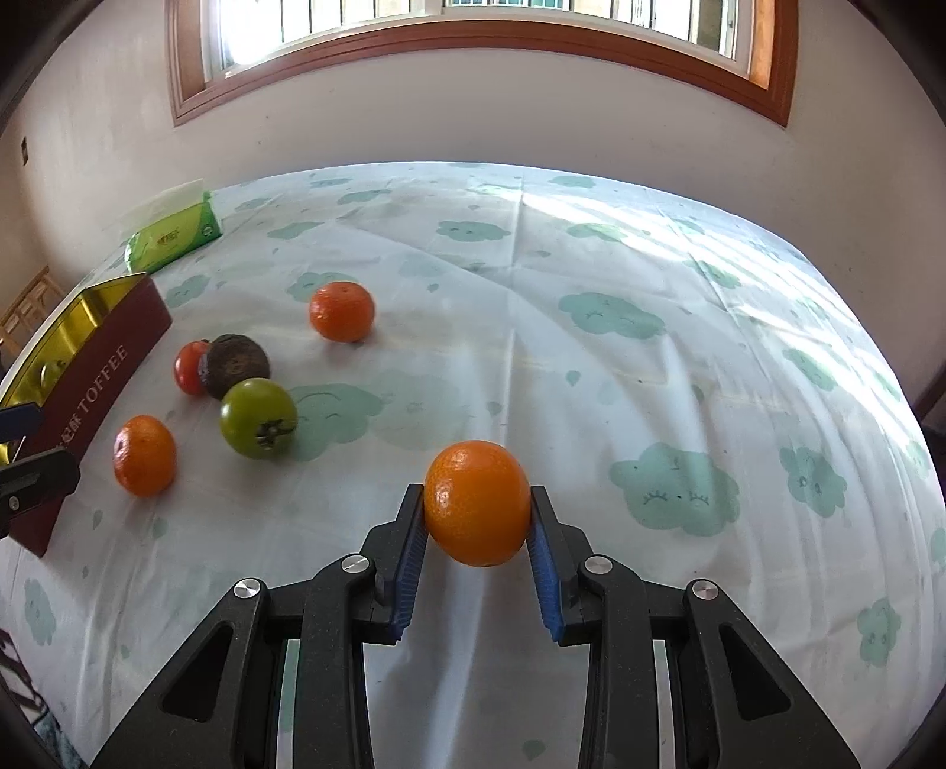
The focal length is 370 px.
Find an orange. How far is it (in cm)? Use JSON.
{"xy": [474, 484], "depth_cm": 10.2}
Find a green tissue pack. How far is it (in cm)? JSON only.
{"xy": [185, 230], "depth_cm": 29.3}
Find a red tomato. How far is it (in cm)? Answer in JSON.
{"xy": [185, 364], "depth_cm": 15.7}
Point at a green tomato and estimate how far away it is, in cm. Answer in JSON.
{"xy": [258, 412], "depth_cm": 12.9}
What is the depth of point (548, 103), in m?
0.521
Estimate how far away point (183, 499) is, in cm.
13.0
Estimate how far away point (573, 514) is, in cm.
13.5
